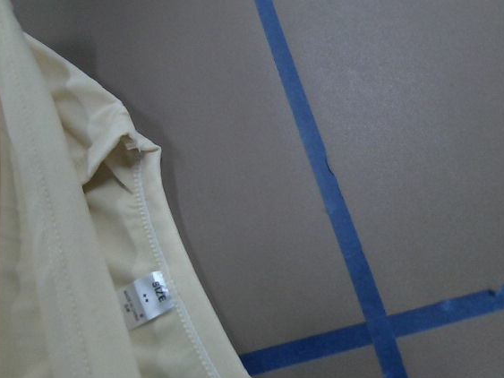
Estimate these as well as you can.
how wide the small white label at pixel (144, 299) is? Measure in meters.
0.025 m
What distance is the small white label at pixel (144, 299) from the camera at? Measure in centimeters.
20.5 cm
